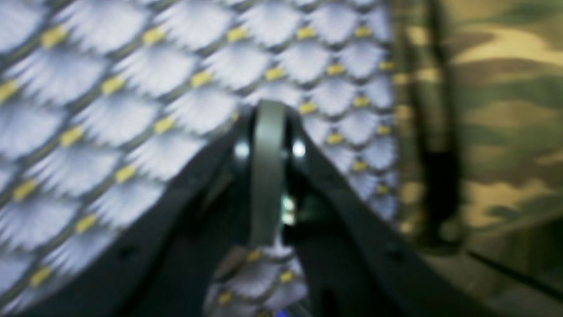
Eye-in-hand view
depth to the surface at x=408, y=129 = 21.9 centimeters
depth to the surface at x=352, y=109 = 20.1 centimeters
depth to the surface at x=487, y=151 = 21.5 centimeters
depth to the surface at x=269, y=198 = 10.3 centimeters
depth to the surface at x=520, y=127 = 21.3 centimeters
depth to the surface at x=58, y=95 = 12.7 centimeters
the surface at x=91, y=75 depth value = 13.2 centimeters
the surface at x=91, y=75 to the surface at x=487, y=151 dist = 22.3 centimeters
